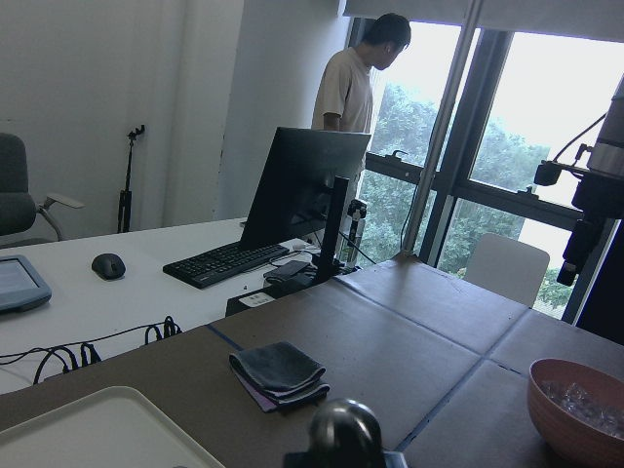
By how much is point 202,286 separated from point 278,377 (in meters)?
0.57

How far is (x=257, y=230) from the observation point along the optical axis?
1133 mm

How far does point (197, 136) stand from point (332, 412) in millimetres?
2518

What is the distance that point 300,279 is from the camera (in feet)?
4.23

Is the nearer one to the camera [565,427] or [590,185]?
[565,427]

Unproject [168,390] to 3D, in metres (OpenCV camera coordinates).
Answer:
(-0.208, 0.222, 0.653)

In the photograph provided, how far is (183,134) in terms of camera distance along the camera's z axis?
256.9 cm

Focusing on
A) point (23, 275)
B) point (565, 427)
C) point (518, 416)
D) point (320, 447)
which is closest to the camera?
point (320, 447)

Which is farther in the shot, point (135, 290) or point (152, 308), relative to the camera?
point (135, 290)

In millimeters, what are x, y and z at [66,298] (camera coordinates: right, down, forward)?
(-558, 141, 1029)

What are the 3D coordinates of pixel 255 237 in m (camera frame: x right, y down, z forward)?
(-0.142, 0.002, 1.140)

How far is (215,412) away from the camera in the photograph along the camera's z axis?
0.63 metres

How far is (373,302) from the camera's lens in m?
1.08

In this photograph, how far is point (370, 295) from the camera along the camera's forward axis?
1117mm

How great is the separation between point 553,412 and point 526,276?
1.79 meters

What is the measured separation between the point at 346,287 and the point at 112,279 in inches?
23.52

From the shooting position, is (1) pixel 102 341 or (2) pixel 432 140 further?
(2) pixel 432 140

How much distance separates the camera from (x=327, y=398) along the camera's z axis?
0.71m

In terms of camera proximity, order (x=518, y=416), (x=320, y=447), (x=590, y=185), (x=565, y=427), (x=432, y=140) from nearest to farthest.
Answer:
(x=320, y=447) < (x=565, y=427) < (x=590, y=185) < (x=518, y=416) < (x=432, y=140)

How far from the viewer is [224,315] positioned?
3.600ft

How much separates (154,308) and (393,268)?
0.67 metres

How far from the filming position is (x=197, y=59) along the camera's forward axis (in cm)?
242.0

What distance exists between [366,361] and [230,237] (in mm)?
915
